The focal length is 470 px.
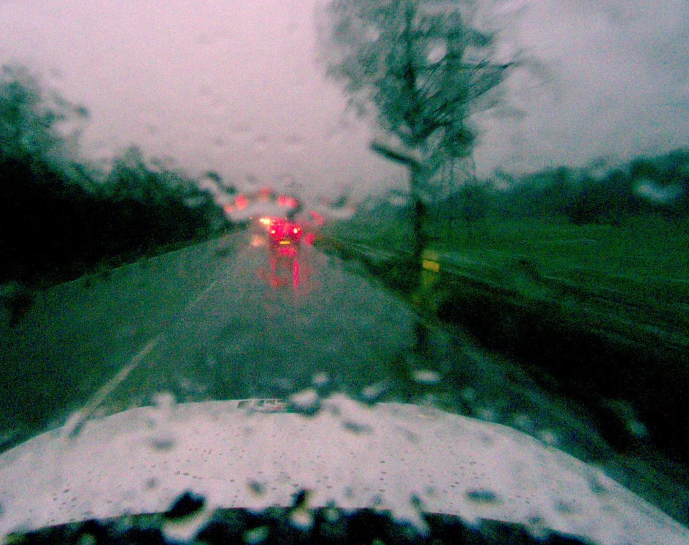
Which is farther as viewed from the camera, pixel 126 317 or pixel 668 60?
pixel 126 317

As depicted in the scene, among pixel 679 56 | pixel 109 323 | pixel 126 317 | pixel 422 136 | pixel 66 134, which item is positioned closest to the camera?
pixel 679 56

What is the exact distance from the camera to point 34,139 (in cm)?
2655

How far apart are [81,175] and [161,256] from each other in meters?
11.3

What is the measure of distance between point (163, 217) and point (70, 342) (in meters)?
37.3

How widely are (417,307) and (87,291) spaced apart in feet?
23.6

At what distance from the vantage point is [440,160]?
17540 mm

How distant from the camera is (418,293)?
10.3 m

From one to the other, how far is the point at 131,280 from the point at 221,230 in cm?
4734

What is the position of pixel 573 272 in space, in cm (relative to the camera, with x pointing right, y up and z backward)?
(1145, 15, -2653)

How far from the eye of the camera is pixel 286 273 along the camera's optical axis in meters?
23.8

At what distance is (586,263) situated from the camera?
3079 centimetres

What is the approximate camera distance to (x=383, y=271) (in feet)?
46.8

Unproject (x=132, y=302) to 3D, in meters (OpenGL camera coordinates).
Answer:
(-4.09, -0.59, -8.71)

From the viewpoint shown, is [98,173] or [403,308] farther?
[98,173]

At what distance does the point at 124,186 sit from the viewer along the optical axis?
3326 cm

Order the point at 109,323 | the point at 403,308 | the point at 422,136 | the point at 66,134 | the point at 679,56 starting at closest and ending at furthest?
1. the point at 679,56
2. the point at 109,323
3. the point at 403,308
4. the point at 422,136
5. the point at 66,134

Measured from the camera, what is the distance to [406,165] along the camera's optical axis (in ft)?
57.2

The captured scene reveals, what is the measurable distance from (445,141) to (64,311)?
15.1m

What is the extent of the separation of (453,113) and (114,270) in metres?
13.0

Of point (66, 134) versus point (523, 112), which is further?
point (66, 134)

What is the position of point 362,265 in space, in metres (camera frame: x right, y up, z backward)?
(0.54, 0.25, -16.53)

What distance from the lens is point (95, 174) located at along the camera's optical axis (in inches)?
1091
